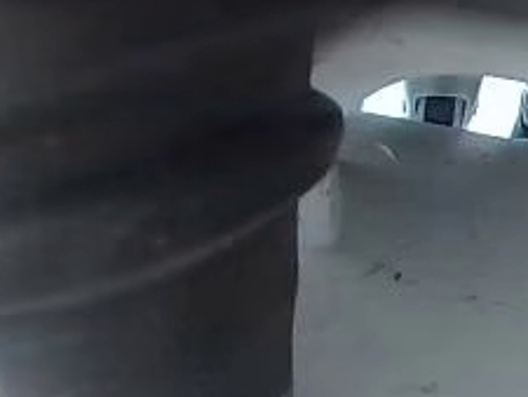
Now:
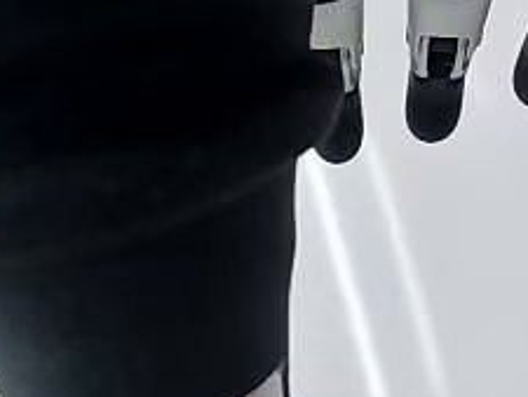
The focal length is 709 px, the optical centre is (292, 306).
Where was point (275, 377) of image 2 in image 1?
on the gripper
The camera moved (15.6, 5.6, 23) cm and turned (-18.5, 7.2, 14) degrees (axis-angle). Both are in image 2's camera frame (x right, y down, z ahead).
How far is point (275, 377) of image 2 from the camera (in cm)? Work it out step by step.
Match in image 1: it moves with the camera, so can't triangulate
Estimated depth ~ 7.0 cm
